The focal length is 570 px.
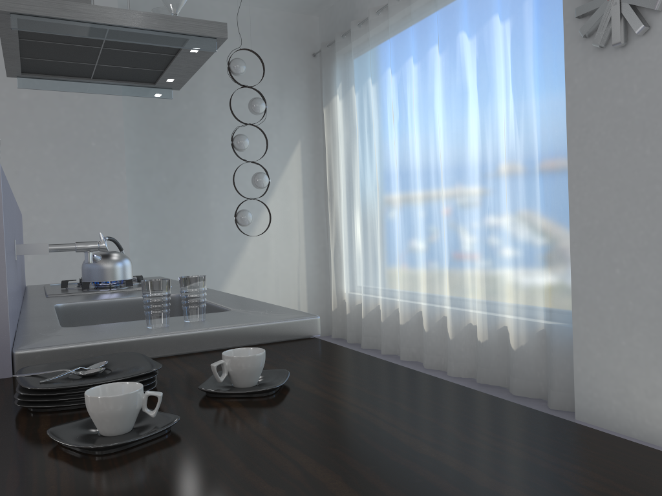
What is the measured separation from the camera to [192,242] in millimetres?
5644

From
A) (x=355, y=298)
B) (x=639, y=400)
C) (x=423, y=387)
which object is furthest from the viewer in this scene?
(x=355, y=298)

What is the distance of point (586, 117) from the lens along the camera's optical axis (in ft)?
10.3

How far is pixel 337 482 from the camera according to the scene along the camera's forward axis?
0.63 m

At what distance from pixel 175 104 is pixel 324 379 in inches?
197

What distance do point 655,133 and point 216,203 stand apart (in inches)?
158

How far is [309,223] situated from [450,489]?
5.65 metres

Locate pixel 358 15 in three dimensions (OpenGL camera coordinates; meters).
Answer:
(0.26, 2.23, -5.51)

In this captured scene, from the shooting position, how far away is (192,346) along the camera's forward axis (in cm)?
137

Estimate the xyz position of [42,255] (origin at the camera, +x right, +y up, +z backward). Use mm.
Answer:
(-2146, -55, -4263)

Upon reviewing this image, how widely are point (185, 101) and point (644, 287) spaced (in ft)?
14.3

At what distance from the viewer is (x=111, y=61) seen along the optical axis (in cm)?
289

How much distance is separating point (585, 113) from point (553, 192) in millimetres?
495

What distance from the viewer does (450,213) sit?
426 cm

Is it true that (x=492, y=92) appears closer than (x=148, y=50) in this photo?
No

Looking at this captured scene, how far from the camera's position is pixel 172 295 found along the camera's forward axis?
2.34 meters

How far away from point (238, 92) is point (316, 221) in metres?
1.57

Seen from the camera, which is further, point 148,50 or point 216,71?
point 216,71

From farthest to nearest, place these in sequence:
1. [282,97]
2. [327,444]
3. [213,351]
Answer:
[282,97], [213,351], [327,444]

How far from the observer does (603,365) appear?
3122 millimetres

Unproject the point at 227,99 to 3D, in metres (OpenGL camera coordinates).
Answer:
(-1.04, 1.51, -5.80)

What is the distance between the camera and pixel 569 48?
10.6 ft
